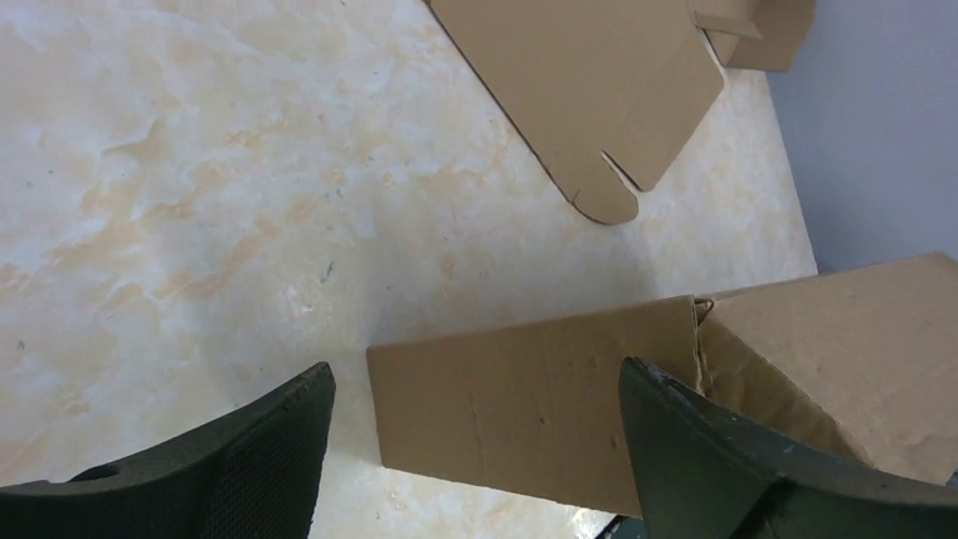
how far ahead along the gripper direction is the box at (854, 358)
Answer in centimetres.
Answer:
0.7 cm.
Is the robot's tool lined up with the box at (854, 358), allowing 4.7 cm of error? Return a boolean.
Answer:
False
